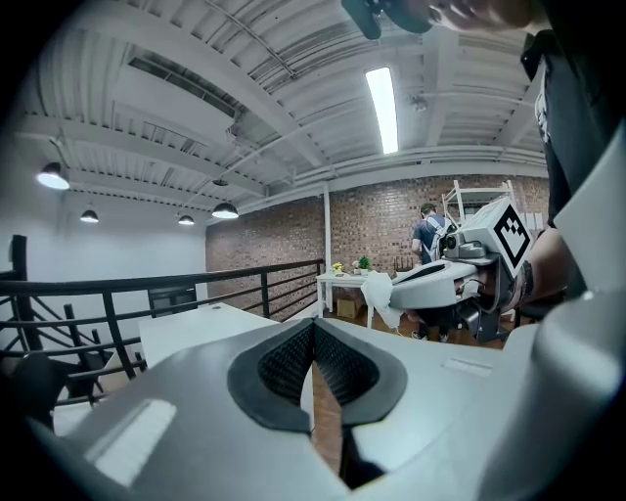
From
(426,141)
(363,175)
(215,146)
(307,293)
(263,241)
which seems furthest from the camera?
(263,241)

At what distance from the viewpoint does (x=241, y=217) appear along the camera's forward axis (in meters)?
4.339

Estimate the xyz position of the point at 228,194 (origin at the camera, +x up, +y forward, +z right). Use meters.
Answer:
(1.695, 4.075, -2.641)

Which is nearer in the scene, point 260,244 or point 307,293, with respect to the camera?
point 307,293

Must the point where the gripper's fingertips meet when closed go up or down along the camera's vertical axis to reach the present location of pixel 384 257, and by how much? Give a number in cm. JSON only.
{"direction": "down", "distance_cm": 11.1}

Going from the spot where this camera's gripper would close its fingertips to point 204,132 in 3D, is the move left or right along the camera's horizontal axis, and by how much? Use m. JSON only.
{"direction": "left", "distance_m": 1.357}

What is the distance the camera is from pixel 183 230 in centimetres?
464.2

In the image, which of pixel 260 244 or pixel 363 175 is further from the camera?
pixel 260 244

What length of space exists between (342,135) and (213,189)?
3662 millimetres

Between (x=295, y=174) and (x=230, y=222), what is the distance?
123.64 inches

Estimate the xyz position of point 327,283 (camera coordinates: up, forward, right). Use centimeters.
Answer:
(-63.4, 265.2, 25.1)

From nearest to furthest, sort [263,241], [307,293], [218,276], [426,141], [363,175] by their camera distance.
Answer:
[218,276] < [426,141] < [363,175] < [307,293] < [263,241]

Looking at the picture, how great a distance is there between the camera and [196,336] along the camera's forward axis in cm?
51.4

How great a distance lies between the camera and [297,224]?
11.039ft

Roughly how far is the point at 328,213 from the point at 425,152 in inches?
81.02

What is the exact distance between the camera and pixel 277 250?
3.619 metres

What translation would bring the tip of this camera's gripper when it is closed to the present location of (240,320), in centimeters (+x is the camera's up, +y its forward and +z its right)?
(-35.2, 62.6, -42.1)

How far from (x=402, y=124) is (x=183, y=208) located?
6959 mm

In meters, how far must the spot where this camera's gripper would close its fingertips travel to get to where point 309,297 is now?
3.114

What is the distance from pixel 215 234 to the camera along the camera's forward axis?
200.91 inches

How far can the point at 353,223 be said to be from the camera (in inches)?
108.86

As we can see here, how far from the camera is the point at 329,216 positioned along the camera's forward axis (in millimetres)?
2846

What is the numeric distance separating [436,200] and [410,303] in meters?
2.984

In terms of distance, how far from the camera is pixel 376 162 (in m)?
2.229

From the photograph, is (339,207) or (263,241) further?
(263,241)

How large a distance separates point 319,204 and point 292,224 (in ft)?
2.593

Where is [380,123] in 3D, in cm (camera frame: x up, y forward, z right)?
(127.4, 116.3, 67.7)
